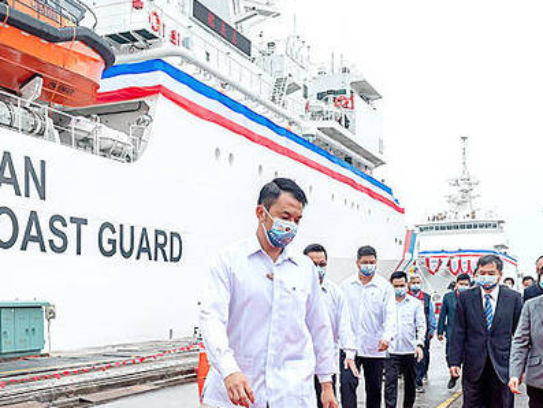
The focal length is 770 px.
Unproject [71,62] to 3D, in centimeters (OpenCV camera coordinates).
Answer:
(-395, -280, 1506)

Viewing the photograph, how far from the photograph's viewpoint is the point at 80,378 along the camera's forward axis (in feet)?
33.3

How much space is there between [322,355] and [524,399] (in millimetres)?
7344

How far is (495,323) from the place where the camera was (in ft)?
20.1

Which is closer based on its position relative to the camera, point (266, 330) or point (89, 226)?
point (266, 330)

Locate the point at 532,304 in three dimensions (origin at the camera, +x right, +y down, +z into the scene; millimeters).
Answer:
(1757, 684, 5409)

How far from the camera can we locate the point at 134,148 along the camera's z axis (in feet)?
57.8

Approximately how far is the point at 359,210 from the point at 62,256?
64.4 ft

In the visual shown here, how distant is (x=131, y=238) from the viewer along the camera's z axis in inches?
645

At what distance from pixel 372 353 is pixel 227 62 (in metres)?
18.5

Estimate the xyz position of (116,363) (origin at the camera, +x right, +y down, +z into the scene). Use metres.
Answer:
(-2.45, 2.53, 12.01)

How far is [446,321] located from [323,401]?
7818mm

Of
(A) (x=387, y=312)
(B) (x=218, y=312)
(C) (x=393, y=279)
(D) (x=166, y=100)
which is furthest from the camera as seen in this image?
(D) (x=166, y=100)

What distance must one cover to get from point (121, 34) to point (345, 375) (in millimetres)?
15526

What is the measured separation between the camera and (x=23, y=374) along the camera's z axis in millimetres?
10227

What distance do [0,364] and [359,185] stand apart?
22.7 metres

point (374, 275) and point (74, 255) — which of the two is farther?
point (74, 255)

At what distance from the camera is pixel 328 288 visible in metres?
5.95

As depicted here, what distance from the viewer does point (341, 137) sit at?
108 ft

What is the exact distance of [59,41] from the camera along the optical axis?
575 inches

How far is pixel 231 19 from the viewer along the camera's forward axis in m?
28.4

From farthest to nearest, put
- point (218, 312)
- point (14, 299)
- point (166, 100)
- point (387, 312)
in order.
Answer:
point (166, 100), point (14, 299), point (387, 312), point (218, 312)
